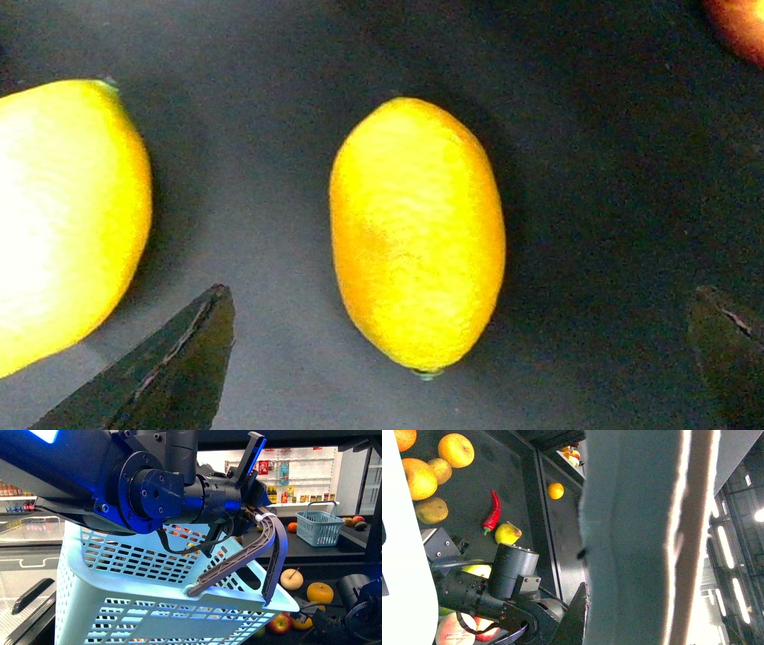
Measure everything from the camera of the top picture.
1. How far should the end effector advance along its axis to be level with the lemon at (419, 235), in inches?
About 1.9 inches
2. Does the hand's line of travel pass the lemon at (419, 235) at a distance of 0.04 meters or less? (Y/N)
Y
